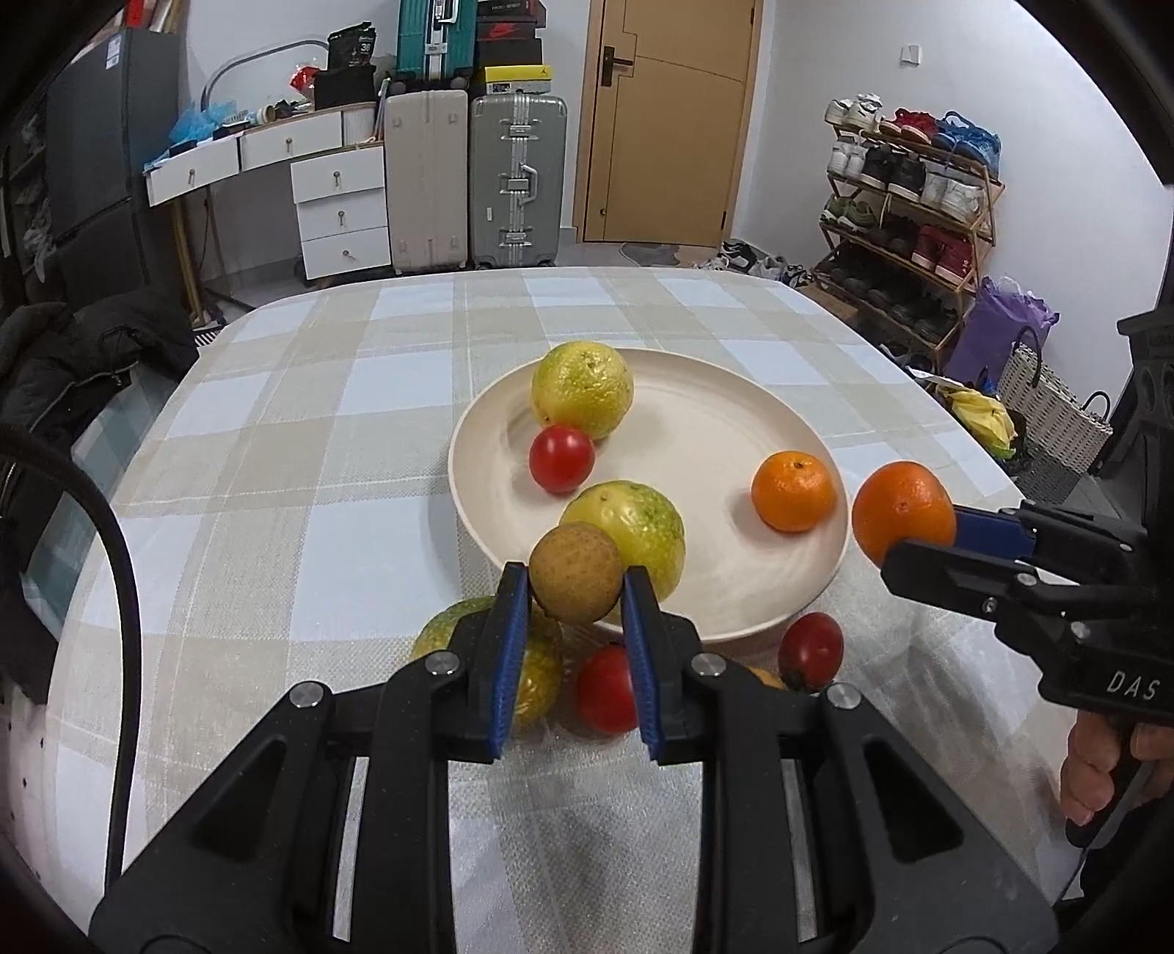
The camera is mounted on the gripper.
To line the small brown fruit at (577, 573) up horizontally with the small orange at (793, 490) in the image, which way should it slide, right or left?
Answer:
right
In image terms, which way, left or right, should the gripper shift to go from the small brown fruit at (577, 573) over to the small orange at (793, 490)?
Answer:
right
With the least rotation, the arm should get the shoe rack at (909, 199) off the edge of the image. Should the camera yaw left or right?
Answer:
left
